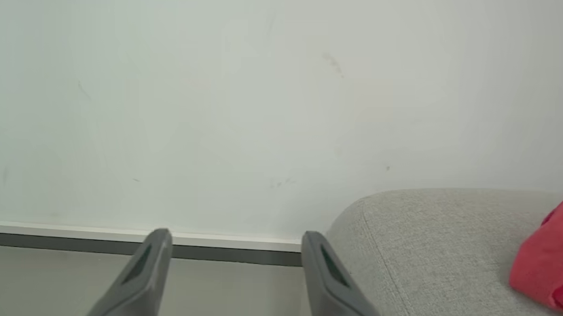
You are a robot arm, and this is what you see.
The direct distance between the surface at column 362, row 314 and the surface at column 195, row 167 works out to 0.593m.
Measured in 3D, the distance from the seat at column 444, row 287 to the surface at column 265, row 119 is 0.418m.
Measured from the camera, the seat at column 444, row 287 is 0.254m away.
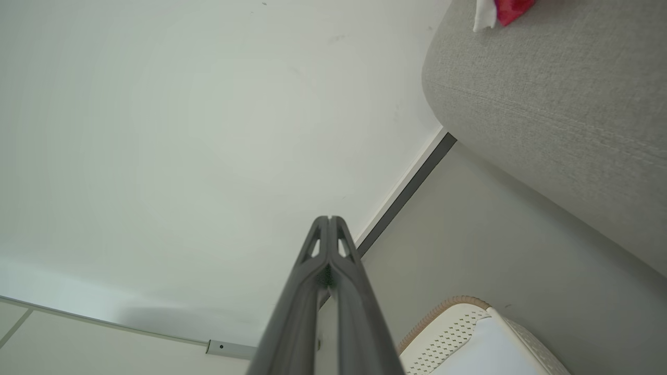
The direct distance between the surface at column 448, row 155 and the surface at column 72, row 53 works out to 0.955m.
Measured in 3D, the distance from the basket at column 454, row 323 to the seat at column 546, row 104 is 0.375m.
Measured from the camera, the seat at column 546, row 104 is 0.200m away.
